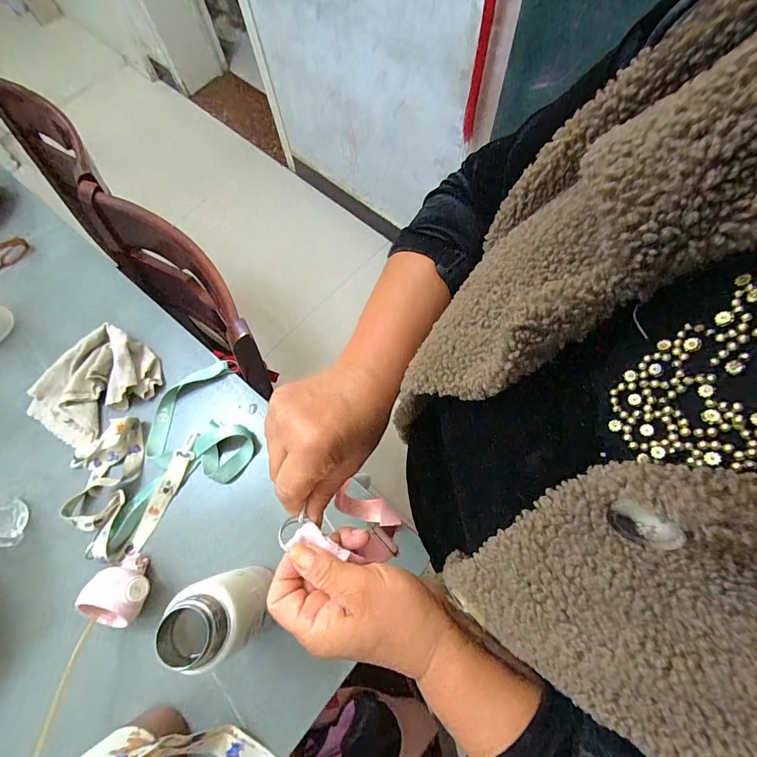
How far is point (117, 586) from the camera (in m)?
0.463
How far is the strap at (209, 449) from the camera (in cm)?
57.4
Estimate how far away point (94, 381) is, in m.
0.590
